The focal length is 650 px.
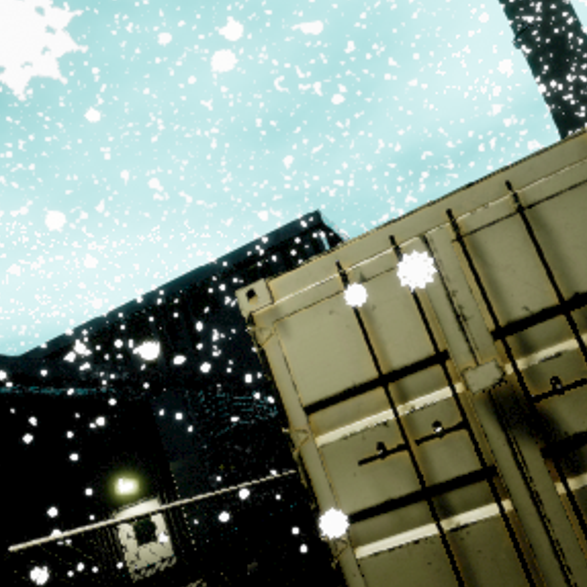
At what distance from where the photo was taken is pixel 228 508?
17.3 m

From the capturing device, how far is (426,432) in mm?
3826

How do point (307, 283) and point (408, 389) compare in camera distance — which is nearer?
point (408, 389)

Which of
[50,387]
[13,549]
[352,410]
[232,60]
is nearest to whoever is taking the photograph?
[13,549]

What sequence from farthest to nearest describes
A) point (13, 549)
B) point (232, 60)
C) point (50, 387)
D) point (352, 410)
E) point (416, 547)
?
point (50, 387) > point (352, 410) > point (416, 547) > point (232, 60) > point (13, 549)

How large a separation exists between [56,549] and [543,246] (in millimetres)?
18664

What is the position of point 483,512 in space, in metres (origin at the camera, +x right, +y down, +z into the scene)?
(1.09, 1.27, 3.65)

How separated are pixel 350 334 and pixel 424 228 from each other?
790 millimetres

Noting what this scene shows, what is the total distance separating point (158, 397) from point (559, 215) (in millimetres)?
15385

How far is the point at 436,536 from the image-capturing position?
12.2 ft

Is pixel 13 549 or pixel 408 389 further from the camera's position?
pixel 408 389

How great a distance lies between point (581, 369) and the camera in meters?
3.59

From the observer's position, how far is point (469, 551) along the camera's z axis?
3.63 meters

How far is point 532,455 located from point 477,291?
986 millimetres

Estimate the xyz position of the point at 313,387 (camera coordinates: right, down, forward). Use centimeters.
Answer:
(13, 61, 411)

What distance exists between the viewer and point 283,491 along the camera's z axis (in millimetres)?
21917

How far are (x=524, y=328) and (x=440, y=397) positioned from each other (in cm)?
63

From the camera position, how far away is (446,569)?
365 centimetres

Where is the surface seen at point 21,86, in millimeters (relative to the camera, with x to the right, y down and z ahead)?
(-296, -221, 737)

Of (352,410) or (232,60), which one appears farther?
(352,410)

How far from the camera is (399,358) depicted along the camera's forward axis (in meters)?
3.95

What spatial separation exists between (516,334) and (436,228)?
792mm

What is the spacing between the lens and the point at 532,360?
3.70 meters
